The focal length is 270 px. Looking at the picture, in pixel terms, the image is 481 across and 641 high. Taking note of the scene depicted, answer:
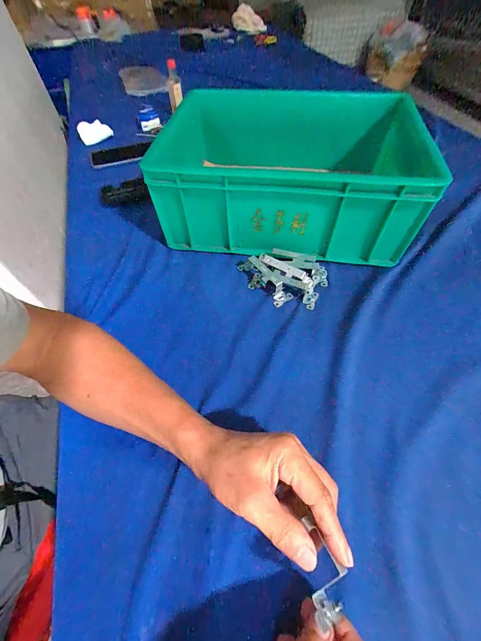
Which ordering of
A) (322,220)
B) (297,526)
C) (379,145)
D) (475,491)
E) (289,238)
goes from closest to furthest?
(297,526) → (475,491) → (322,220) → (289,238) → (379,145)

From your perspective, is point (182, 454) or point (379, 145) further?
point (379, 145)

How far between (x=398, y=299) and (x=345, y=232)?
12.9 centimetres

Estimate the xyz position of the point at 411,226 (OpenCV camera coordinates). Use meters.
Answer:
(0.244, -0.135, 0.391)

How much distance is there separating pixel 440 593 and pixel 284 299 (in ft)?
1.109

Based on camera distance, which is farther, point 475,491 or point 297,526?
point 475,491

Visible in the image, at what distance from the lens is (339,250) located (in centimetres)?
43.7

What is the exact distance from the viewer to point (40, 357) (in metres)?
0.287

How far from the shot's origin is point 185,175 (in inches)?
14.07

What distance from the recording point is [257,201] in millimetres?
386

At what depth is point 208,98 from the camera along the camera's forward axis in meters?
0.458

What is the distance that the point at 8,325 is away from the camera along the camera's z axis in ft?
0.800

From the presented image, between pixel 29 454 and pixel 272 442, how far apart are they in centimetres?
36.7

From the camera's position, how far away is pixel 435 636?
0.219 m

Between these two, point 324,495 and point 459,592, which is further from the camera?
point 459,592

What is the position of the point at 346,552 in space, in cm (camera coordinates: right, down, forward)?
(7.8, 17.0, 20.0)

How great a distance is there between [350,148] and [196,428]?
0.621 meters

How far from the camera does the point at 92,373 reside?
28.6 cm

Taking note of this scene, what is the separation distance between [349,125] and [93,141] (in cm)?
63.5

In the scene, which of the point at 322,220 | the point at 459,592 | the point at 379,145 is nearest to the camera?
the point at 459,592

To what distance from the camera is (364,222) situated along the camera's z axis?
0.393 meters

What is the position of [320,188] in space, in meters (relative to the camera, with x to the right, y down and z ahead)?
(0.104, -0.171, 0.353)

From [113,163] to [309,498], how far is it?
0.714 meters
